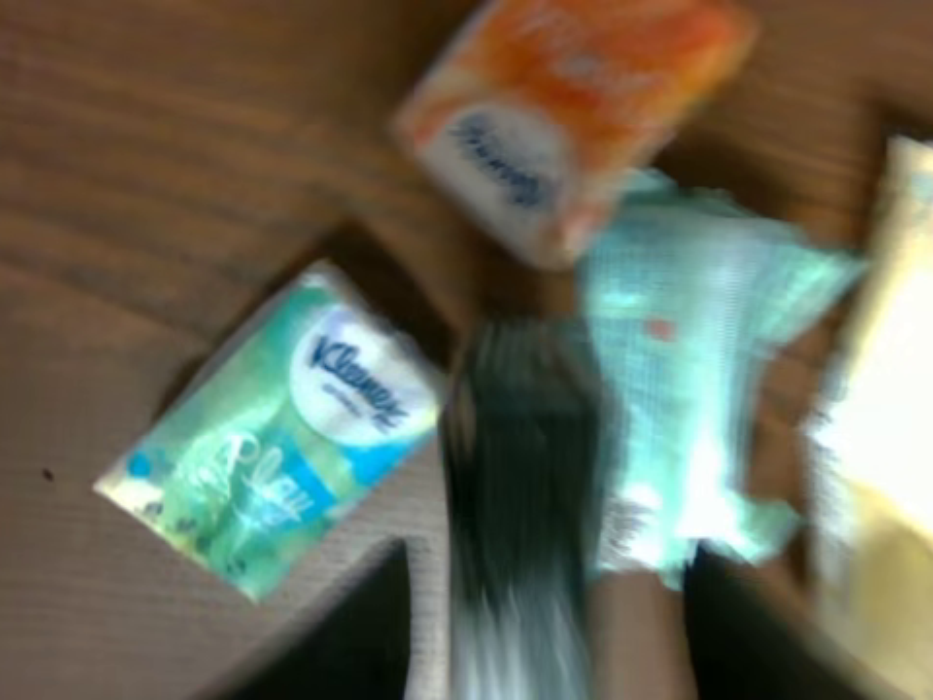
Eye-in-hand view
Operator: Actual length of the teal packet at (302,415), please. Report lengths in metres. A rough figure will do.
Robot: 0.07 m or so.
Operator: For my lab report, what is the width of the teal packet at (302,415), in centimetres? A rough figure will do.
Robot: I'd say 5 cm.
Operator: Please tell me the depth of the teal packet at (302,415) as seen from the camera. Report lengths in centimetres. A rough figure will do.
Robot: Around 15 cm.
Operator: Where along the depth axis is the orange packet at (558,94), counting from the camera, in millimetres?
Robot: It's roughly 146 mm from the lens.
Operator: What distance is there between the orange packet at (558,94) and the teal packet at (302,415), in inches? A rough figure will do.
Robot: They're about 4 in apart.
